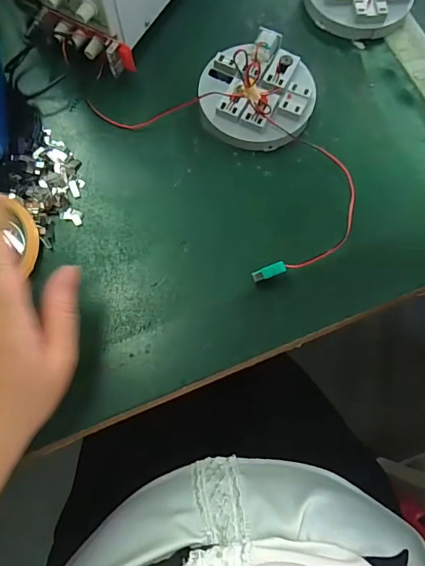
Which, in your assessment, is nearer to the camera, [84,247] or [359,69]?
[84,247]

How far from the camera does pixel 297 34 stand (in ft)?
1.308

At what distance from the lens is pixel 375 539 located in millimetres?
354

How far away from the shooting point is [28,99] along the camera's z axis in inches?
14.50

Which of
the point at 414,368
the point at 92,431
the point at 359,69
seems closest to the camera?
the point at 92,431

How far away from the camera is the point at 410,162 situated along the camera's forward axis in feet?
1.198

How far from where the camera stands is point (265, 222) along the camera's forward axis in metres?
0.346

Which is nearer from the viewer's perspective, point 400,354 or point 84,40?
point 84,40

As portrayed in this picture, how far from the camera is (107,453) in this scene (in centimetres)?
48.1

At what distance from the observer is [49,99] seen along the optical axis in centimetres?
37.0

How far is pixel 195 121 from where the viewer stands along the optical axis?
1.204 ft

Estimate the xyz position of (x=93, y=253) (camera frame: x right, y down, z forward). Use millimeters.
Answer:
(-99, -24, 336)

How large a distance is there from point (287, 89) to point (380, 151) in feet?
0.330

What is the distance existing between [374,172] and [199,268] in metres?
0.179

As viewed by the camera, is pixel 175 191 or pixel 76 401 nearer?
pixel 76 401

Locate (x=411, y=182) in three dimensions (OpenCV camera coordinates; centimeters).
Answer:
(17.7, -8.9, 36.4)

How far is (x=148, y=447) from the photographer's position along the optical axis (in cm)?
49.0

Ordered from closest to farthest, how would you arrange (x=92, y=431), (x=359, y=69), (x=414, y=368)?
(x=92, y=431) → (x=359, y=69) → (x=414, y=368)

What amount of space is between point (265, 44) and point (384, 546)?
0.438m

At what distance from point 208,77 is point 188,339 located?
0.235m

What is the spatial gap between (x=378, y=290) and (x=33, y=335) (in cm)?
26.2

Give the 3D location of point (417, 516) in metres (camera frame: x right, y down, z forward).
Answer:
(0.385, 0.440, 0.808)

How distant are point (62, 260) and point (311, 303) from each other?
205 millimetres
